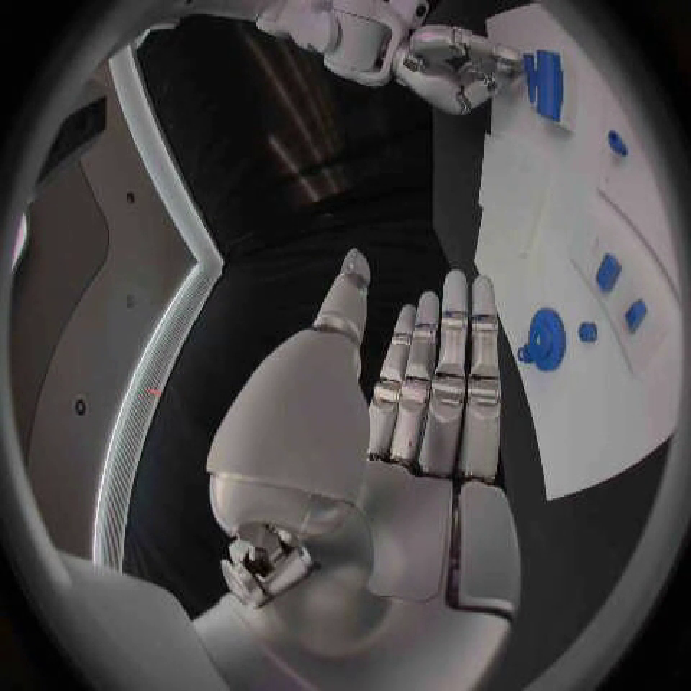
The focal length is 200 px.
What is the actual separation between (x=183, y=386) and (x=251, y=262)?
0.927 meters

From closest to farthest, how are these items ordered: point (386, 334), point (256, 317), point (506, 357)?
point (506, 357), point (386, 334), point (256, 317)

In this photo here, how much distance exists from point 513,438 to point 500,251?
25.6cm

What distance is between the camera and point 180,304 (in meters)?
1.265

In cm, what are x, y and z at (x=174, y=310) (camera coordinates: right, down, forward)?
(-141.6, -24.2, 122.0)

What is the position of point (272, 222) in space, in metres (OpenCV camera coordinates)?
(-0.561, -0.753, 1.294)

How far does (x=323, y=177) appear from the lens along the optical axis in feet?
3.337

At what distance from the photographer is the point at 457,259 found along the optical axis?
1.465ft

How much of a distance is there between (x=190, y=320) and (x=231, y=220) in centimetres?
76.1

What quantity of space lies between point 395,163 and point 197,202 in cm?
171.2

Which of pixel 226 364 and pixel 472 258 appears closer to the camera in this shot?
pixel 472 258

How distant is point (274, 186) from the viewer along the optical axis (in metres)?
1.109

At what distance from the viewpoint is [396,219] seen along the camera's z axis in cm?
108.1

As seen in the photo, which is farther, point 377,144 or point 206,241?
point 206,241

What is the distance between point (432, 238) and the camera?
95.3 cm

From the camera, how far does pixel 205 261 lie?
1455mm

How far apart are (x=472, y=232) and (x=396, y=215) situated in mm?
853

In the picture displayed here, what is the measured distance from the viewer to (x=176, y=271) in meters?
1.240

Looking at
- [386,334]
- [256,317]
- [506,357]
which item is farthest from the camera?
[256,317]

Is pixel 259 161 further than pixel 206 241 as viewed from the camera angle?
No

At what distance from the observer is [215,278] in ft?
5.082

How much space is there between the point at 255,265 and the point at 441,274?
1.312 m

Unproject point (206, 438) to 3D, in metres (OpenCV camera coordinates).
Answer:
(-0.726, 0.378, 0.810)
